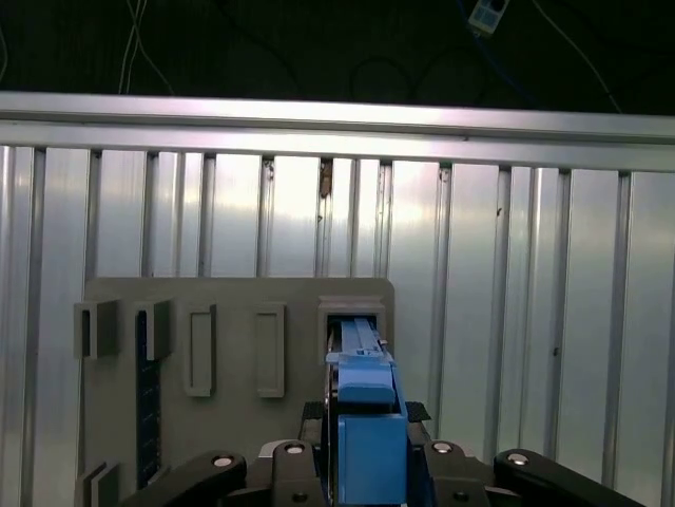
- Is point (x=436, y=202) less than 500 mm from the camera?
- yes
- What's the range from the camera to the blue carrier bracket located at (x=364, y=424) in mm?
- 126 mm
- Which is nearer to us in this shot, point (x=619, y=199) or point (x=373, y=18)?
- point (x=619, y=199)
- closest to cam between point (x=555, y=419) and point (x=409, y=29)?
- point (x=555, y=419)
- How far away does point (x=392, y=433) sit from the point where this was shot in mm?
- 126 mm
